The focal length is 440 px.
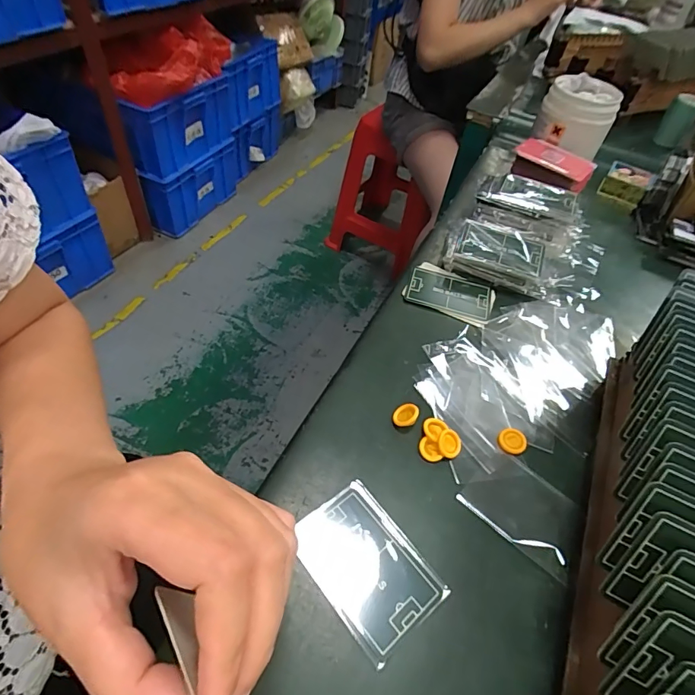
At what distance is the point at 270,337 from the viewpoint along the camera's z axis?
135.4 centimetres

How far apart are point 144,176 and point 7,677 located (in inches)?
57.59

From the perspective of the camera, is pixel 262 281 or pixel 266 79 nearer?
pixel 262 281

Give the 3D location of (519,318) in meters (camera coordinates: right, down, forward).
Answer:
(0.162, -0.027, 0.411)

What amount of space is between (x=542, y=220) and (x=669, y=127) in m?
0.39

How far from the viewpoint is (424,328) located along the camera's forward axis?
40.6 centimetres

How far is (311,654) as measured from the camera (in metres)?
0.24

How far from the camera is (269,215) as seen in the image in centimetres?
183.7

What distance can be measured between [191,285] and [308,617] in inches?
53.72

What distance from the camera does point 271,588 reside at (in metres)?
0.14

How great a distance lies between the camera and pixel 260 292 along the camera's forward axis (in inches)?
58.00

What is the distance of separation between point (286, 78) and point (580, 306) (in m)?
2.04

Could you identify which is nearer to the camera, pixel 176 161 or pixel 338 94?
pixel 176 161

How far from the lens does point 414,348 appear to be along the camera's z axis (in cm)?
38.8

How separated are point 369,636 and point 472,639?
0.200 ft

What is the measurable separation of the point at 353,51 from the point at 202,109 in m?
1.37

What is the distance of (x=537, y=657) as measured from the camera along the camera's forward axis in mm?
249

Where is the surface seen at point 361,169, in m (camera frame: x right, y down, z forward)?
(0.049, -0.622, 1.523)

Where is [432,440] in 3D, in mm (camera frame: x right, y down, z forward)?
(63, 69, 324)

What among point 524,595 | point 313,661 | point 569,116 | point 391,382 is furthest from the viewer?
point 569,116

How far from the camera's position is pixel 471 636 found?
254 millimetres

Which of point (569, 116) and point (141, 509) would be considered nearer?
point (141, 509)

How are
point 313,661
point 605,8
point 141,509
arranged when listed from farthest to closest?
point 605,8
point 313,661
point 141,509
